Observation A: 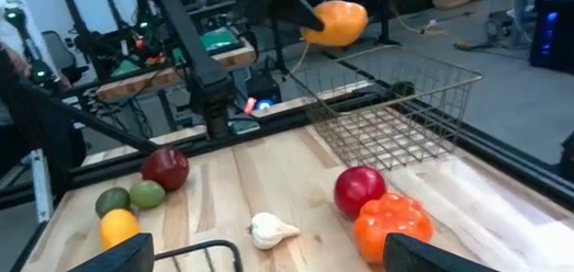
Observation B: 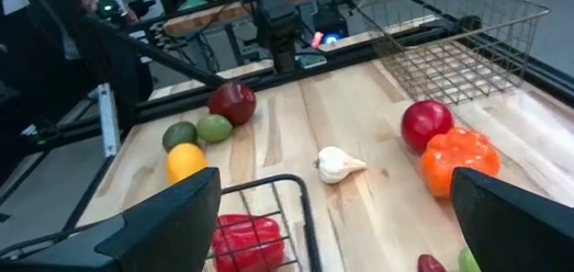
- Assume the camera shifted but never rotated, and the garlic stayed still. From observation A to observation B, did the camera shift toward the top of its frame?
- No.
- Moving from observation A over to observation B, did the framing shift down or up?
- Down.
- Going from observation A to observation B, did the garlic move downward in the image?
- No.
